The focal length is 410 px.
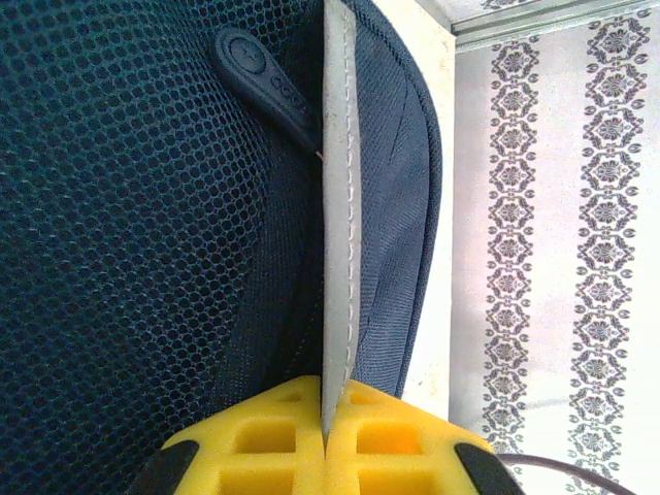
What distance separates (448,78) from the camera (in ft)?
1.979

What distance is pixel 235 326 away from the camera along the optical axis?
10.4 cm

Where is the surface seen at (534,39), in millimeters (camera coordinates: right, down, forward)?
(327, -327, 621)

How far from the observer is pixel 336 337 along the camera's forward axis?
0.259 ft

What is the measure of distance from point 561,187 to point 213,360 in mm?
665

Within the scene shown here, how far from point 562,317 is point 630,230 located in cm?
16.0

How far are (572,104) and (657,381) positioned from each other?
41.9cm

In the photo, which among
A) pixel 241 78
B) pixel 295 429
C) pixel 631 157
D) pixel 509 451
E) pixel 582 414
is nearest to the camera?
pixel 295 429

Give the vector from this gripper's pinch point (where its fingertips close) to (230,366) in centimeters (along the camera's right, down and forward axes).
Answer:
(-2.4, -0.5, 0.9)

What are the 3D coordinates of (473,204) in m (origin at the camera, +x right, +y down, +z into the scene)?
(0.261, -0.080, 0.700)

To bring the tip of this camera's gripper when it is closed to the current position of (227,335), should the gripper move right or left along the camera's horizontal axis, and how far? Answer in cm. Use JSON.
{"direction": "left", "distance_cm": 2.5}

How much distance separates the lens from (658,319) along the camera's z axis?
56.6cm

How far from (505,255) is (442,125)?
0.812 ft

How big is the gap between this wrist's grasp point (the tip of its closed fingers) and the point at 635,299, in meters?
0.664

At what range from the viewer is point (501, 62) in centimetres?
65.1

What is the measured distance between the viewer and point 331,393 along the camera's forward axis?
0.074 meters

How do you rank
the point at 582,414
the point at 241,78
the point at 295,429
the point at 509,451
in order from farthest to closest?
the point at 509,451 → the point at 582,414 → the point at 241,78 → the point at 295,429

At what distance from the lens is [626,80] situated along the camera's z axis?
56.1cm

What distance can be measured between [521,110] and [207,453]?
718mm

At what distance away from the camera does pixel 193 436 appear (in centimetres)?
6.6

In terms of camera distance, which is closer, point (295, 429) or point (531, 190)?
point (295, 429)

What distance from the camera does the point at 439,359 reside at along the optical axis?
63.7 cm

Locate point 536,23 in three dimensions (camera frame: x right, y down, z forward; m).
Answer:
(0.323, -0.344, 0.606)

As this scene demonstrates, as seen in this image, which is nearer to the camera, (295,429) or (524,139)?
(295,429)

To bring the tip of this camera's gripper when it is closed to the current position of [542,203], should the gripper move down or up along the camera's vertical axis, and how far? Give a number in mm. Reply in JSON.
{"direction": "up", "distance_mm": 109}

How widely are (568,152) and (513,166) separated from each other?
8.0 cm
